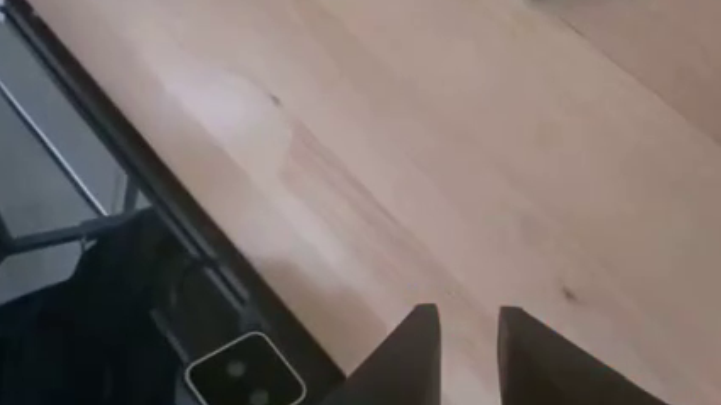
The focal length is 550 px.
closer one? point (528, 363) / point (4, 2)
Point (528, 363)
closer one? point (340, 85) / point (582, 14)
Point (582, 14)
Let me know the depth of point (640, 271). (Unit: millimeters)
159 mm
Give me the range from the camera to point (474, 83). (Unit: millimeters)
179 mm
